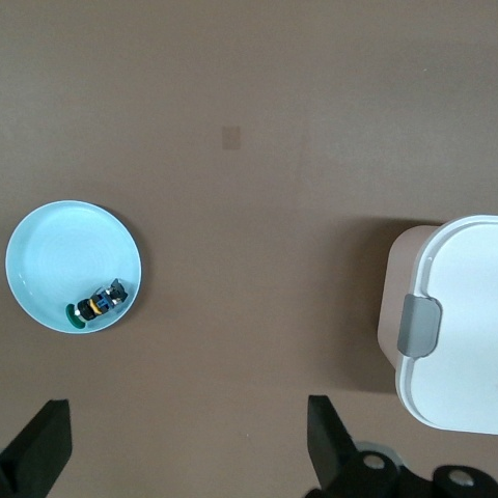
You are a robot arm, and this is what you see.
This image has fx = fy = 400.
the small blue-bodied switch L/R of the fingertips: left
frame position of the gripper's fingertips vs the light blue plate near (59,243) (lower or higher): lower
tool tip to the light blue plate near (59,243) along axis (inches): 15
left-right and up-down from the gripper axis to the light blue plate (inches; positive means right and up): -8, 2
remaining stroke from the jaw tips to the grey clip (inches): 10
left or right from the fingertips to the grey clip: right
